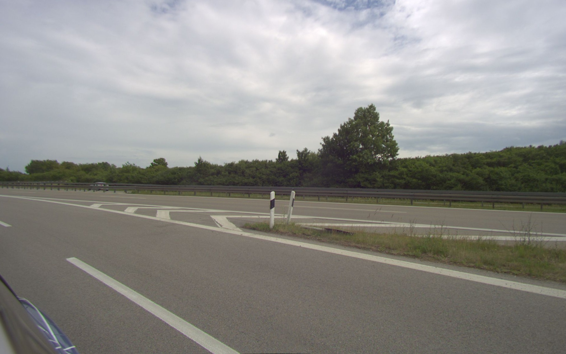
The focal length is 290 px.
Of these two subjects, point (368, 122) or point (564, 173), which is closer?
point (564, 173)

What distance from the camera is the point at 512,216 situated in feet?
39.1

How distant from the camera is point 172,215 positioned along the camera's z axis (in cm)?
1206

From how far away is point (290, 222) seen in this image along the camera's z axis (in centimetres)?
964

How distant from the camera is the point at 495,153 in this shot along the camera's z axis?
113 feet

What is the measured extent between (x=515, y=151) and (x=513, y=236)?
33125 mm

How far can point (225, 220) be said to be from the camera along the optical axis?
1022 cm

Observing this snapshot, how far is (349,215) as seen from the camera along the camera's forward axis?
11794 mm

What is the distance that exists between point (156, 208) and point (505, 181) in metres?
32.6

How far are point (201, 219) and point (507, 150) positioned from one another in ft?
127

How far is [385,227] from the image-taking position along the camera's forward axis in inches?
341

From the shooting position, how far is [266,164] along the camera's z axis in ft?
161

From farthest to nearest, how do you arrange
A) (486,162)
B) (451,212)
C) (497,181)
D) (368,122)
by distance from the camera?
(368,122), (486,162), (497,181), (451,212)

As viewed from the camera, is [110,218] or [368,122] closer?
[110,218]

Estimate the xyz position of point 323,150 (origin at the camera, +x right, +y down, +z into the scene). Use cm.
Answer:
(683, -378, 4451)

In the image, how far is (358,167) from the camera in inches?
1515

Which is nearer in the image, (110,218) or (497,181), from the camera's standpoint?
(110,218)

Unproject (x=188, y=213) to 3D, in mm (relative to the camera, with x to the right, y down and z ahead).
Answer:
(-3882, 1553, 12713)

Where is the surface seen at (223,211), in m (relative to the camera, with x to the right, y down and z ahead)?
(-2.48, 1.55, 13.27)

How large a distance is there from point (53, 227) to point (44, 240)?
95.4 inches

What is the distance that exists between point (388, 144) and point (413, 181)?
714 centimetres

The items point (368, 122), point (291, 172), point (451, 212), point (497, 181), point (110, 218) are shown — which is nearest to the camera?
point (110, 218)

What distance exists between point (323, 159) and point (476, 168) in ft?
60.5
